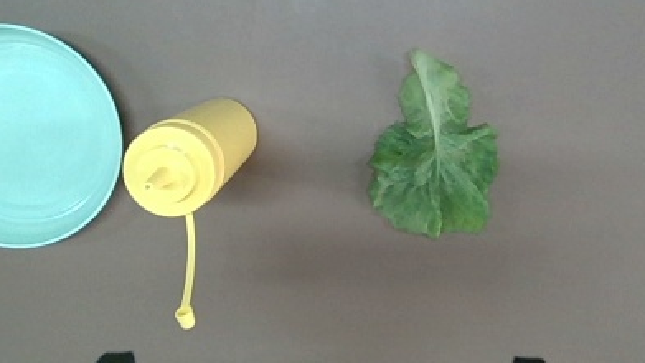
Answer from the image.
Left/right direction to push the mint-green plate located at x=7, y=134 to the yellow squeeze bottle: right.
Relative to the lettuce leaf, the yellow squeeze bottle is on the left in the image.
